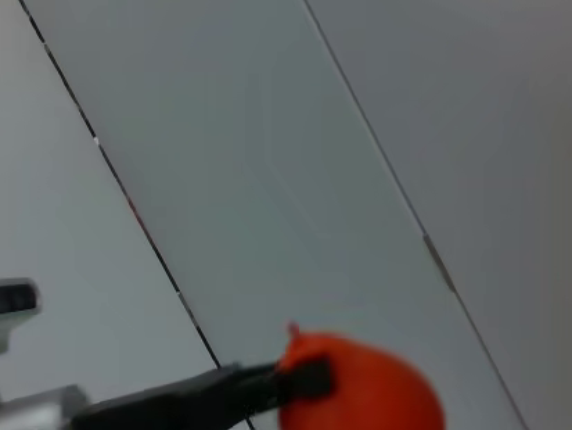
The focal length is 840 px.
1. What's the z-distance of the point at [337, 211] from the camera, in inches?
Approximately 26.4 in.
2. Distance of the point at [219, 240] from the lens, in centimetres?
Approximately 81.7 cm.
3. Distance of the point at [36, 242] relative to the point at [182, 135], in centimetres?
Approximately 19.3 cm.
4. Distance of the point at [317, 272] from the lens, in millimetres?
Approximately 724 mm.
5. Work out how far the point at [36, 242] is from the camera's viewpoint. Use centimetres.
Approximately 83.5 cm.
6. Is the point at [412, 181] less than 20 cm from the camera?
No.
